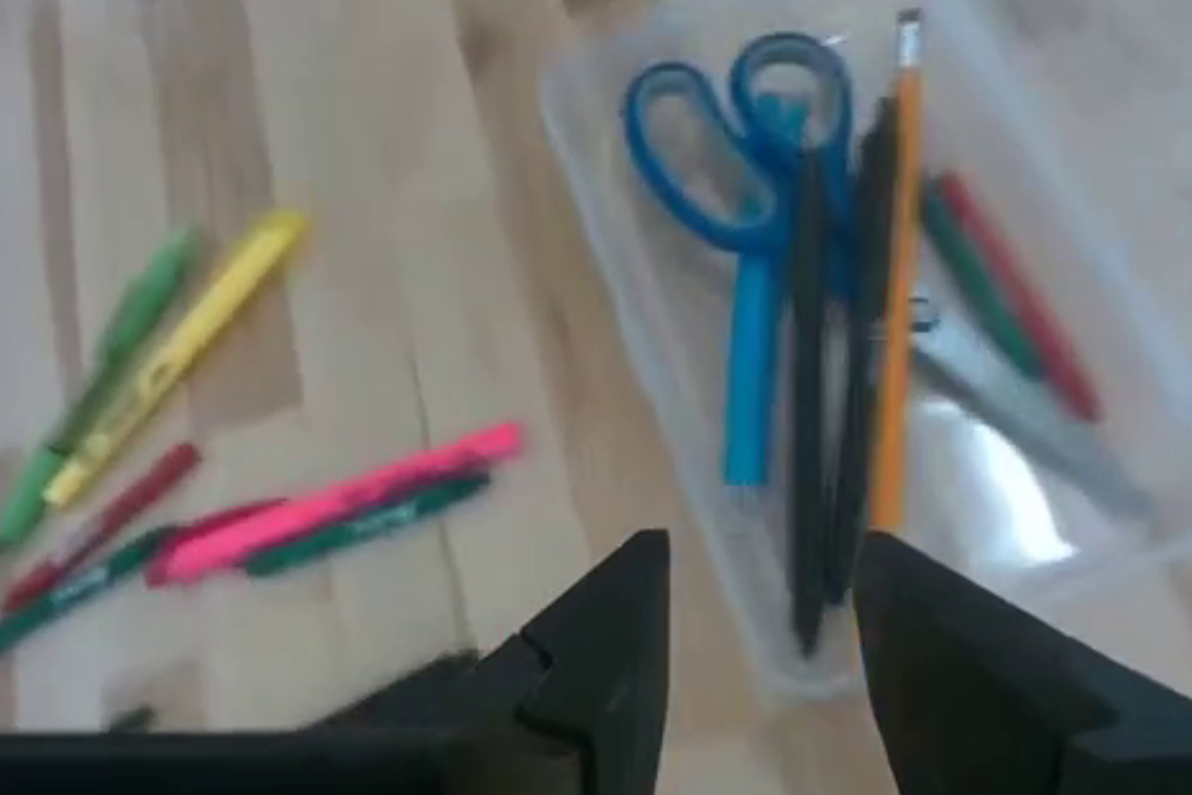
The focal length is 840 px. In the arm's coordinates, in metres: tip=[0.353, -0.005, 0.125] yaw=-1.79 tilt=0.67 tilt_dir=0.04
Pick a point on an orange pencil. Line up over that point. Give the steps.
Orange pencil: pixel (894, 290)
Going straight down, the gripper lands at: (819, 622)
Gap right in the image ≈ 0.027 m
Gap up in the image ≈ 0.092 m
Image right, in the arm's axes = (cos(yaw), sin(yaw)) = (cos(-1.79), sin(-1.79)) = (-0.217, -0.976)
Image up, in the arm's axes = (-sin(yaw), cos(yaw)) = (0.976, -0.217)
Move = gap right × image right + gap up × image up = 0.027 × (-0.217, -0.976) + 0.092 × (0.976, -0.217) = (0.084, -0.046) m
New position = tip + move = (0.353, -0.005) + (0.084, -0.046) = (0.437, -0.051) m
Distance to move = √(0.084² + (-0.046)²) = 0.096 m
Already lined up (within 0.02 m)? 0.096 ≥ 0.02, so no
